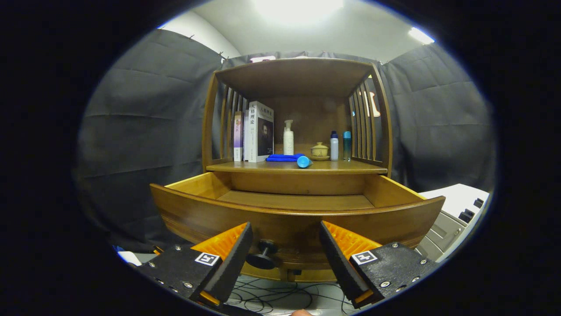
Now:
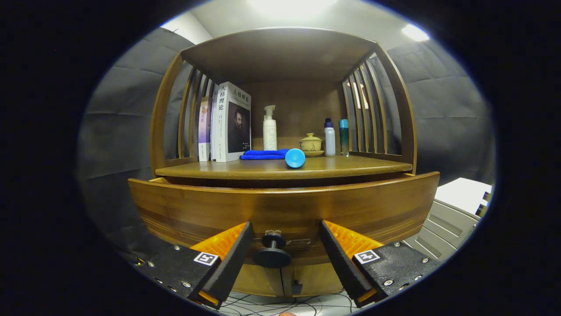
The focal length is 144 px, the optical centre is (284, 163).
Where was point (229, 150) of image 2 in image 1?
[258, 154]
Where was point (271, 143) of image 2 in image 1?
[289, 149]
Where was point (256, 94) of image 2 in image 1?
[277, 108]
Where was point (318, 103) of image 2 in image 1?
[328, 116]
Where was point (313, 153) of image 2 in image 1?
[320, 158]
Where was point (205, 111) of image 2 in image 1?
[239, 123]
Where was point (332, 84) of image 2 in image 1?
[340, 99]
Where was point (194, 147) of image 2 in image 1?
[230, 150]
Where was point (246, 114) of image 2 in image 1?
[270, 125]
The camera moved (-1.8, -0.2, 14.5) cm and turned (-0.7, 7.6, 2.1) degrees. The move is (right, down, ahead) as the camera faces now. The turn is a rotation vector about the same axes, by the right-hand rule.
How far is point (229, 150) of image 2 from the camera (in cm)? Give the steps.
In image 1: (258, 154)
Lens distortion: small
Without the rotation = (258, 154) rotated by (0.7, -7.6, -2.1) degrees = (237, 153)
Parallax in x = 237 - 229 = 8 px, too small to triangulate
Depth by eye ≈ 37.7 cm
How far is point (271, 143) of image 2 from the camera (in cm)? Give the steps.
In image 1: (289, 149)
Lens distortion: small
Without the rotation = (289, 149) rotated by (0.7, -7.6, -2.1) degrees = (269, 147)
Parallax in y = 147 - 143 = 4 px, too small to triangulate
Depth by eye ≈ 44.9 cm
